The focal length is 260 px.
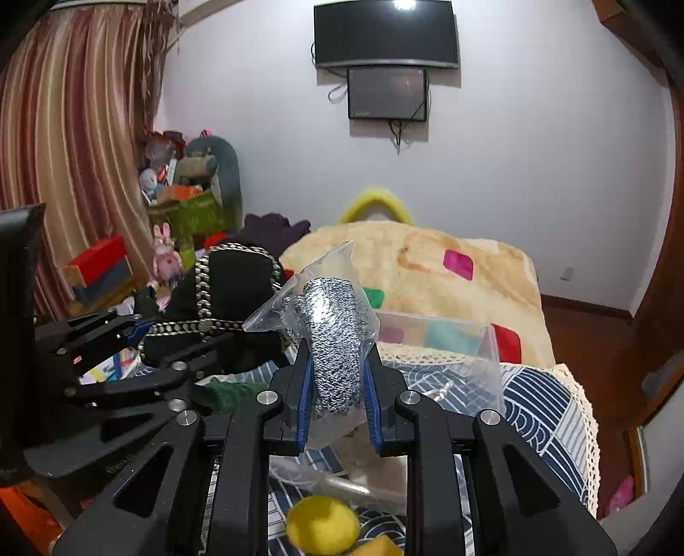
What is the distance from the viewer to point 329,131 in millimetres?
1290

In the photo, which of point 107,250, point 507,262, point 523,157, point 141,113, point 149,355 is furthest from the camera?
point 141,113

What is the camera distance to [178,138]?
1412 mm

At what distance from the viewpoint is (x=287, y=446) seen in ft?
0.206

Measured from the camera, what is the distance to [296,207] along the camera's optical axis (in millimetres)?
1599

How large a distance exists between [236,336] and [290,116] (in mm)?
1533

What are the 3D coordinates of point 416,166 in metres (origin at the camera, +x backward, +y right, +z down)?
(-1.254, 0.433, -0.618)

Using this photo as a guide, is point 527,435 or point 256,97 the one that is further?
point 256,97

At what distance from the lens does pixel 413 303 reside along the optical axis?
20.24 inches

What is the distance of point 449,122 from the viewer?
3.492 ft

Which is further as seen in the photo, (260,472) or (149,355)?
(149,355)

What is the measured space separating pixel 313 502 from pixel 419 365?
18.5cm

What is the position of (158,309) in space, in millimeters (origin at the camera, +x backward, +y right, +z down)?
(-676, -534, 79)

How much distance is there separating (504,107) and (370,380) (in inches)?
59.04

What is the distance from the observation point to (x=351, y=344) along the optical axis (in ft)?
0.346

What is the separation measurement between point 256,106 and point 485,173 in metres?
1.379

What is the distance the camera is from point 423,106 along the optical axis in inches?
39.81

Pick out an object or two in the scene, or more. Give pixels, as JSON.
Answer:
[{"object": "yellow ball", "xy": [323, 526]}, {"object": "clear plastic box", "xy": [445, 338]}]
